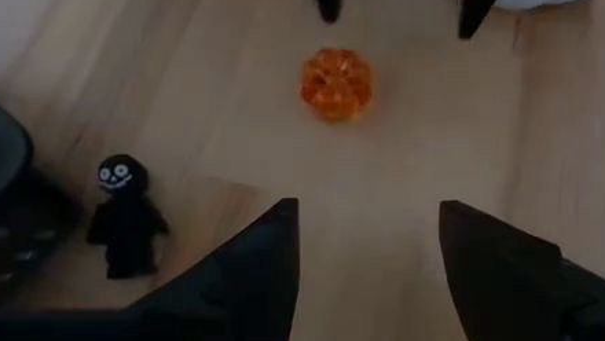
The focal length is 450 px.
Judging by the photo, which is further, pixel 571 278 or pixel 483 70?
pixel 483 70

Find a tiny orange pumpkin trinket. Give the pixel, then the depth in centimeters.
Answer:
[337,84], 13.9 centimeters

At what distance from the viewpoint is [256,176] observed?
14.0cm

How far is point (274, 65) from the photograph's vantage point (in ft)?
0.492

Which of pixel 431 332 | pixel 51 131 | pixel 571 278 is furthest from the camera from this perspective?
pixel 51 131

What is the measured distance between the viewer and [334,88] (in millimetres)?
139

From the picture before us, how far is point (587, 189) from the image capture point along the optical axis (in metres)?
0.130

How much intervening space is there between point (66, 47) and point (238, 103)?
65 mm

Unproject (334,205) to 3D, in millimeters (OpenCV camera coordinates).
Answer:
(10, 10, 135)

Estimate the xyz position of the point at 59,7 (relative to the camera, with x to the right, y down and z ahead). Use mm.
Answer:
(-87, -58, 163)

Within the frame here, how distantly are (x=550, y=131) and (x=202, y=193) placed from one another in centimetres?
11.2

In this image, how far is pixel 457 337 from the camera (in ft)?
0.402

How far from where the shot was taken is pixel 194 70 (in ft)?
0.499

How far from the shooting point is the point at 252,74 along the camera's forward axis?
0.491 feet

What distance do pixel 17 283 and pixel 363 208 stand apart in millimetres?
99

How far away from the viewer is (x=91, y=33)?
6.26 inches
